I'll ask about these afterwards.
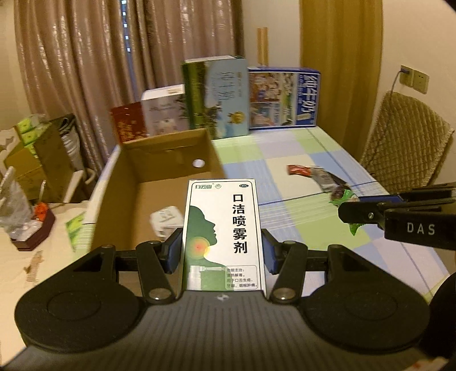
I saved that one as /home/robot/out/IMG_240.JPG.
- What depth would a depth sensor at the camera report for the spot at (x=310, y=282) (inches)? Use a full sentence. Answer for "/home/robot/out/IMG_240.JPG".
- The photo places the spot at (x=310, y=282) at a depth of 12.2 inches.
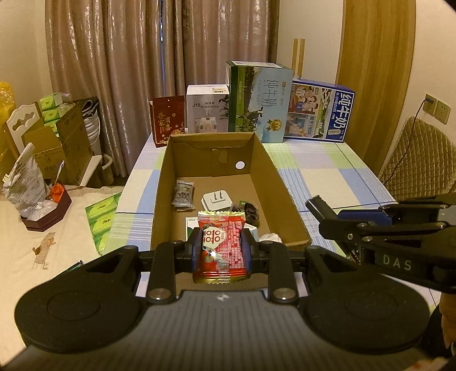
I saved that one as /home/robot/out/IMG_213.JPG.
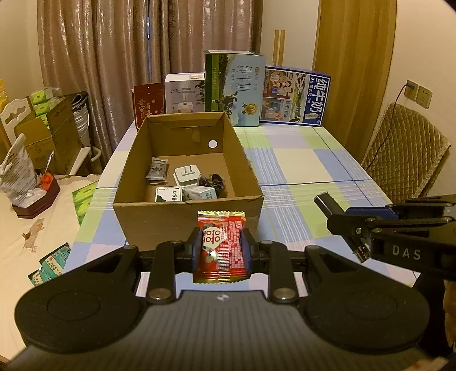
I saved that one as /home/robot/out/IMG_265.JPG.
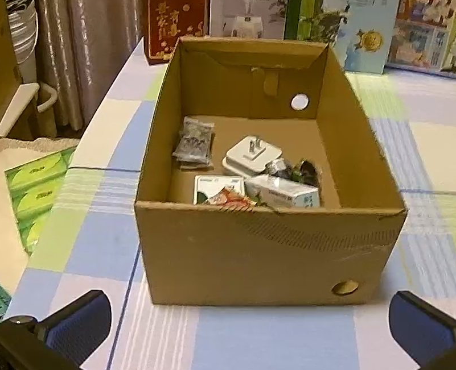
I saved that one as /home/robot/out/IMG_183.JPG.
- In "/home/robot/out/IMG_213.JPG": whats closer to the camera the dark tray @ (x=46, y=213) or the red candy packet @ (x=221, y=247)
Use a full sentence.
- The dark tray @ (x=46, y=213) and the red candy packet @ (x=221, y=247) differ in depth, and the closer of them is the red candy packet.
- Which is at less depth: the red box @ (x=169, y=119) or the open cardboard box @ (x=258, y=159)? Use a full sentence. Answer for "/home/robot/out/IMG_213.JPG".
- Between the red box @ (x=169, y=119) and the open cardboard box @ (x=258, y=159), the lens is nearest to the open cardboard box.
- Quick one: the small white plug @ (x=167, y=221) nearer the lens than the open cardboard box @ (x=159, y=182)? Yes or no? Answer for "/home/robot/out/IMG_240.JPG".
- Yes
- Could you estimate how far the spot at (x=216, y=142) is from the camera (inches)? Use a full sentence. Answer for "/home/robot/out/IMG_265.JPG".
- The spot at (x=216, y=142) sits 23.5 inches from the camera.
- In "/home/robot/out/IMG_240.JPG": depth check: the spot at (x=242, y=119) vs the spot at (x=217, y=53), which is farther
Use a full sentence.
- Of the two, the spot at (x=242, y=119) and the spot at (x=217, y=53), the farther is the spot at (x=217, y=53).
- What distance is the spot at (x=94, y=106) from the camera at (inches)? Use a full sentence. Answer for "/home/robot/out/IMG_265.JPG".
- The estimated depth of the spot at (x=94, y=106) from the camera is 55.5 inches.
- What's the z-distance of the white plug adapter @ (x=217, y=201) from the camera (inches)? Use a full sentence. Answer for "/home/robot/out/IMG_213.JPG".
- From the lens, the white plug adapter @ (x=217, y=201) is about 18.2 inches away.
